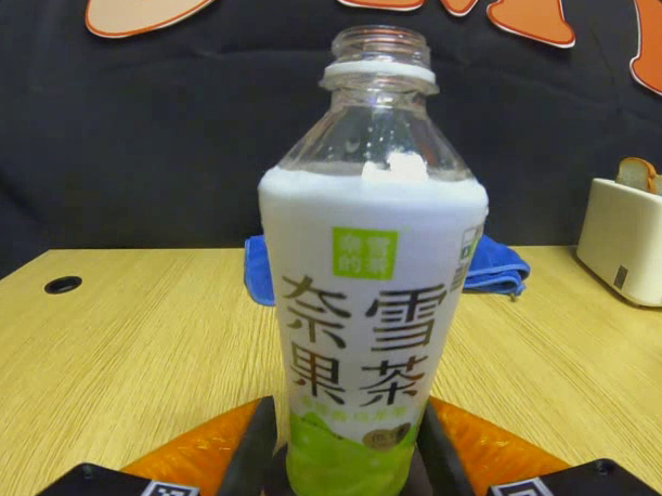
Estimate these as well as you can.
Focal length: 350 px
Which has the larger distance to the camera, point (479, 147) or point (309, 164)?
Answer:
Point (479, 147).
Any idea how far point (138, 220) is from point (309, 164)?
Answer:
56.8 cm.
I want to know how far point (195, 35) is from the camera.
Answer:
40.9 cm.
For this image, determine the depth of point (138, 220).
Answer:
53.9 cm.
Now find how far point (195, 35) is from point (479, 147).
Answer:
50.8 cm.
Please report the distance between the lens and point (452, 255).
Answer:
8.1 cm.
